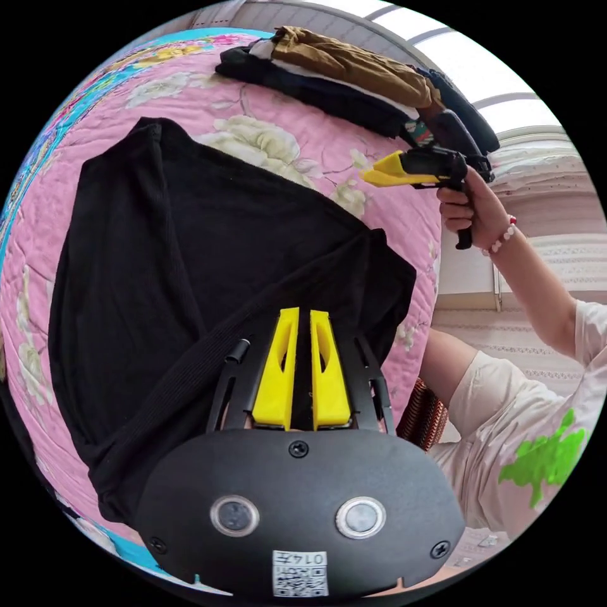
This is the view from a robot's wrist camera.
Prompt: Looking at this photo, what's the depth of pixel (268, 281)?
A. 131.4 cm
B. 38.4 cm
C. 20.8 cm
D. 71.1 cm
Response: C

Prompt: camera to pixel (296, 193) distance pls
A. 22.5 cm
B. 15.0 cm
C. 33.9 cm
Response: A

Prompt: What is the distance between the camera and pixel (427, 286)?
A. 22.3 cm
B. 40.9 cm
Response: B

